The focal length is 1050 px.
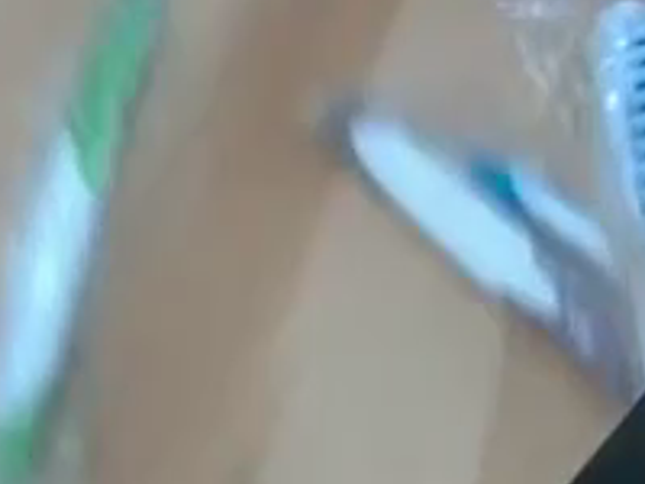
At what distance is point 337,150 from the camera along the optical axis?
244 millimetres

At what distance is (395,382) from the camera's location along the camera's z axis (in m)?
0.21

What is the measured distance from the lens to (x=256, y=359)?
0.21 m

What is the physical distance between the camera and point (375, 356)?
0.21m

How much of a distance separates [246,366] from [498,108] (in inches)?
3.47

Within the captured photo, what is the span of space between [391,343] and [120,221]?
62mm

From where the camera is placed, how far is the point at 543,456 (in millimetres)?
201

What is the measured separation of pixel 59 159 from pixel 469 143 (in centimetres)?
8.7

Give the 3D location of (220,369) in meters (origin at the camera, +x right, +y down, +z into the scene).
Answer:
(-0.018, 0.024, 0.213)

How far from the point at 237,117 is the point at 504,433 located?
0.316 ft

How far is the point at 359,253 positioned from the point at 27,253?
2.48 inches

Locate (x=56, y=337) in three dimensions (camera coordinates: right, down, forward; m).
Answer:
(-0.046, 0.017, 0.211)

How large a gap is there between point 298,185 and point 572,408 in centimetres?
7.8

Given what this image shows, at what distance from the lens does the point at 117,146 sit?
243mm

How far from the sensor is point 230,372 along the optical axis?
0.698ft

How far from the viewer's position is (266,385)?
211 mm

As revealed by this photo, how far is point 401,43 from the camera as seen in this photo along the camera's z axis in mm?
263

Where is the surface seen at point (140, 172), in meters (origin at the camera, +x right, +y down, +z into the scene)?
(-0.037, -0.015, 0.240)
